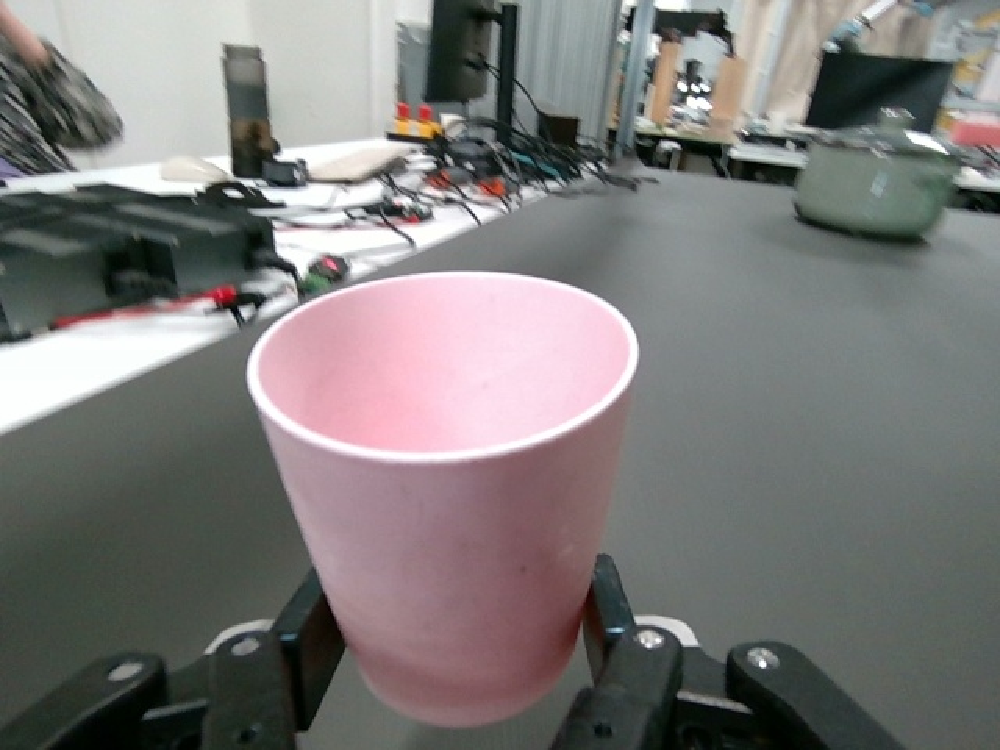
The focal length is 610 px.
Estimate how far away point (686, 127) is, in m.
2.906
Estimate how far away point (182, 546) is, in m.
0.268
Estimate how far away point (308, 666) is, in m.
0.132
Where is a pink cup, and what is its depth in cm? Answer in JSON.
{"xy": [442, 410], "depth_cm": 14.7}
